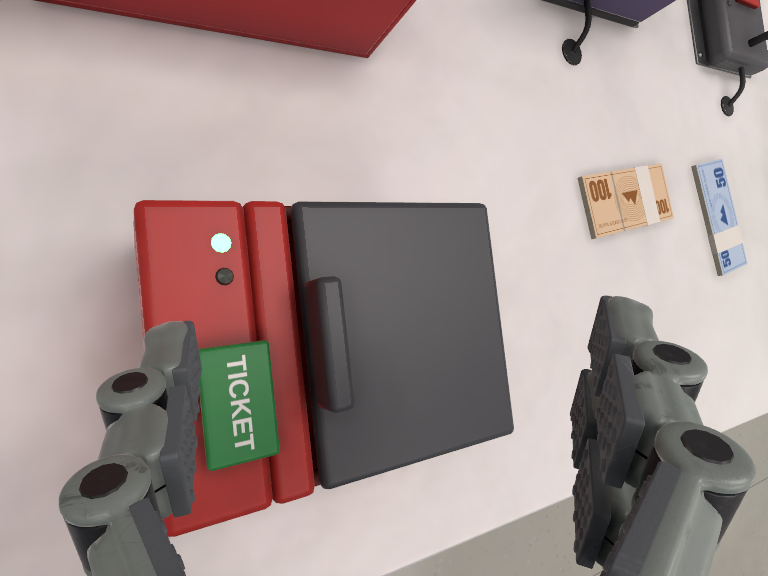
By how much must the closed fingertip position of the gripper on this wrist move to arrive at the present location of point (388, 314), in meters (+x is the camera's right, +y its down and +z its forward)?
(0.000, -0.006, 0.097)

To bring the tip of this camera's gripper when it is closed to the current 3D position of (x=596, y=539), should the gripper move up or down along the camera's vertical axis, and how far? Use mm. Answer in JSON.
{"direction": "down", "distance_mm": 35}

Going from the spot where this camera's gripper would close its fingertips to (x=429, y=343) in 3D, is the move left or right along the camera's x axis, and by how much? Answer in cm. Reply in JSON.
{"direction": "right", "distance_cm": 2.2}

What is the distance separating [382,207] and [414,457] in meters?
0.132

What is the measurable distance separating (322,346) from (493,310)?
117mm

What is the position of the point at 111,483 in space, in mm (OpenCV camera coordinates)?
(-50, 36, 85)

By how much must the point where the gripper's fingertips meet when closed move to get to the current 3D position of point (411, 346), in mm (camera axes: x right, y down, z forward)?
(12, 11, 102)

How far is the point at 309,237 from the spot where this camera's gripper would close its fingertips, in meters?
0.100

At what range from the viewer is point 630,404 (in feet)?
0.300

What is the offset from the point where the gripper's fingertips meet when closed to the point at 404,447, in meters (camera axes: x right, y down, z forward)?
(0.008, 0.062, 0.095)

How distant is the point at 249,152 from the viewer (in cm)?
31.7

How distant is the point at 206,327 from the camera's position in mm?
200

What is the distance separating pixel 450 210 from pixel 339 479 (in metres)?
0.155

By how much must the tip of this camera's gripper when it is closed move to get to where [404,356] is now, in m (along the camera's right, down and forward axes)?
(0.008, 0.016, 0.100)

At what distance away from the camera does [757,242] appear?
63.3 centimetres

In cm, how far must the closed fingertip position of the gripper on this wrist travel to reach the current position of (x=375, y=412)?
9.9

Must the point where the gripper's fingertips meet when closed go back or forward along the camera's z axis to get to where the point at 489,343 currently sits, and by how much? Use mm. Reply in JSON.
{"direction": "forward", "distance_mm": 127}

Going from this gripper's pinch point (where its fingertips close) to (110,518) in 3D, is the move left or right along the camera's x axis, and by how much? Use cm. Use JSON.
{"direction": "left", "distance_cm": 5.0}

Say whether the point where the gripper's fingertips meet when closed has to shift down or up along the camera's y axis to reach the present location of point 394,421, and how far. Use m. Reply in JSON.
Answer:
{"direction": "down", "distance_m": 0.048}

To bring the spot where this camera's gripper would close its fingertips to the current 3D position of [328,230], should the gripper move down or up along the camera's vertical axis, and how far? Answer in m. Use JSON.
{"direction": "up", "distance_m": 0.048}
